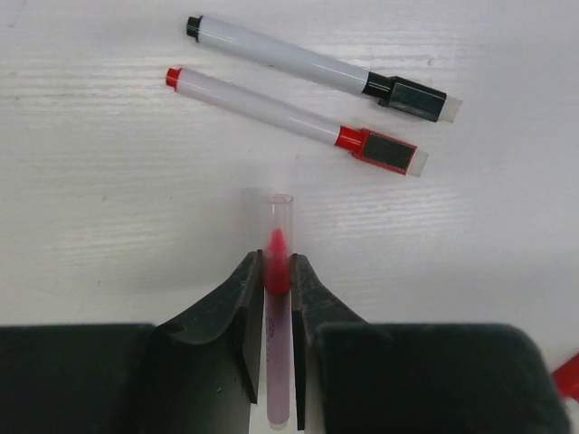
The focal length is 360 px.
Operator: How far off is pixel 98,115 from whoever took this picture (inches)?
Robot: Depth: 6 in.
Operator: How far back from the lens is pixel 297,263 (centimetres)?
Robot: Pixel 297,263 sits about 13 cm away.
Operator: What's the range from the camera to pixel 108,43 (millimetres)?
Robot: Looks like 135 mm.
